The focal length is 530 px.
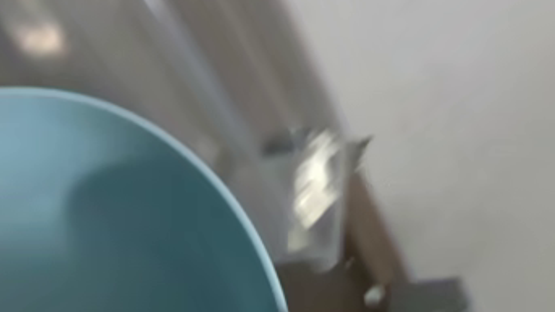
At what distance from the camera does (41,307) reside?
0.128 metres

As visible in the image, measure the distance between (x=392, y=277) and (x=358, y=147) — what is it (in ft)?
1.075

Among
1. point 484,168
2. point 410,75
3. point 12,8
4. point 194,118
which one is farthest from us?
point 484,168

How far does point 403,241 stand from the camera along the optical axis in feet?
2.767

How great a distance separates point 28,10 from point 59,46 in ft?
0.074

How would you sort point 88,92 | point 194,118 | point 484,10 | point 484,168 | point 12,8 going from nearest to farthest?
point 12,8 < point 88,92 < point 194,118 < point 484,10 < point 484,168

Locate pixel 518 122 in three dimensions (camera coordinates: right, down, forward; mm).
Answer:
(316, -44, 678)

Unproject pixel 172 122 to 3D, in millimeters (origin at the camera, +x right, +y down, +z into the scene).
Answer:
(-71, -23, 357)

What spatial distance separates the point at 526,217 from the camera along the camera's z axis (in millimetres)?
772

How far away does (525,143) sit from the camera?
0.695 metres

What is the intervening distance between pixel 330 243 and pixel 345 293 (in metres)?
0.301

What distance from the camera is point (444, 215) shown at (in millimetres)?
795

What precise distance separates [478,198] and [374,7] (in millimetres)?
331

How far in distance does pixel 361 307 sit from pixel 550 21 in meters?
0.399

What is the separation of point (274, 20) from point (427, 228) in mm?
426

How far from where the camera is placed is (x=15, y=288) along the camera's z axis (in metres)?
0.127

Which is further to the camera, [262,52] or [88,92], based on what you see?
[262,52]

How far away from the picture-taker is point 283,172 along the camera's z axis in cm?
36.7

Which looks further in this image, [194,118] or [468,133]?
[468,133]

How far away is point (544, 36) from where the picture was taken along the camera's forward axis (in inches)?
23.82

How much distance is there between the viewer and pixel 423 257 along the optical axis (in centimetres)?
85.7

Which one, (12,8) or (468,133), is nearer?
(12,8)

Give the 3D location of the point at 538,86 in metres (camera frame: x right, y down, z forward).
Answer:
(0.325, -0.086, 0.644)
